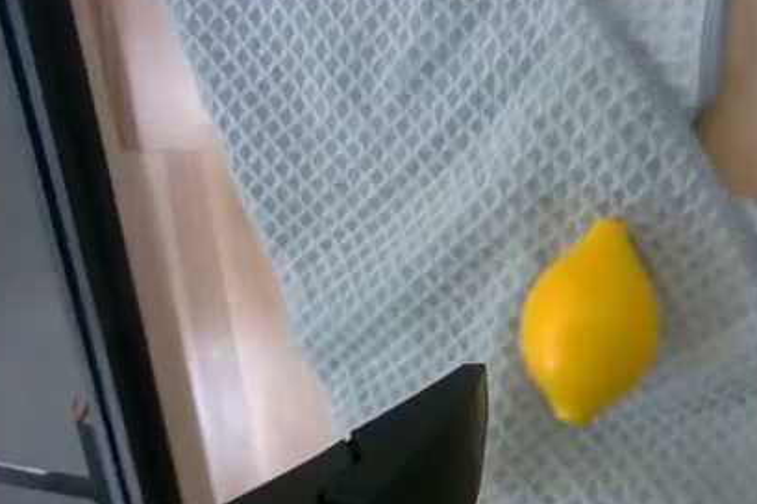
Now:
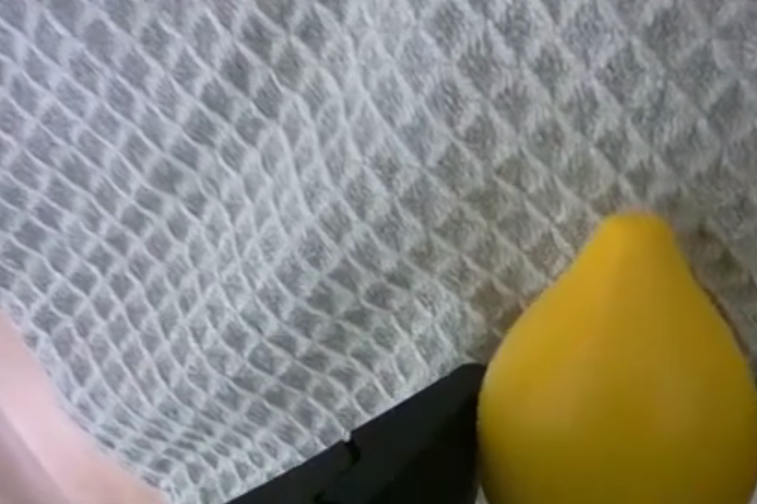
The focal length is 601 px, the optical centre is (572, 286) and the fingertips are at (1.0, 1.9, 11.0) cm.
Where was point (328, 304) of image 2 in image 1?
[460, 255]
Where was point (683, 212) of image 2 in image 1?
[636, 214]
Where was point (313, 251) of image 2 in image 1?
[460, 224]
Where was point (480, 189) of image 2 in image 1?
[544, 196]
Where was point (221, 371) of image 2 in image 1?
[394, 292]
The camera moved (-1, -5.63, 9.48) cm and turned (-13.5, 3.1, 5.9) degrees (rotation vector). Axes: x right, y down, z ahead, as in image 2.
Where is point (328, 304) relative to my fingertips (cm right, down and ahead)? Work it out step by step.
Match in image 1: (460, 255)
Lens distortion: small
Without the rotation = (460, 255) rotated by (13.5, -3.1, -5.9) degrees = (410, 122)
Parallax in y = 122 - 304 = -182 px
Pixels from centre = 122 - 286 = -164 px
Depth = (focal length * move down - pixels from centre * move ahead) / parallax = (601 * (-5.63) - (-164) * 9.48) / (-182) = (-3383.63 - (-1554.72)) / (-182) = -1828.91 / (-182) = 10.0 cm
Right of the camera = (x - centre x) * depth / focal length = (328 - 572) * 10.0 / 601 = -4.1 cm
Down from the camera = (y - centre y) * depth / focal length = (304 - 286) * 10.0 / 601 = 0.3 cm
From the fingertips = (right, down, depth) - fingertips = (-4.1, 0.3, 10.0) - (1.0, 1.9, 11.0) = (-5.1, -1.6, -1.0) cm
Between the fingers? no
